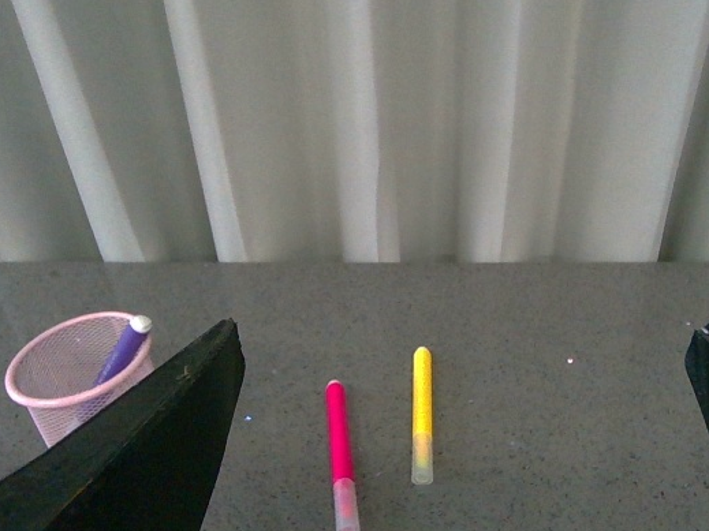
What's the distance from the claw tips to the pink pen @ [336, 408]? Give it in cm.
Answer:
36.5
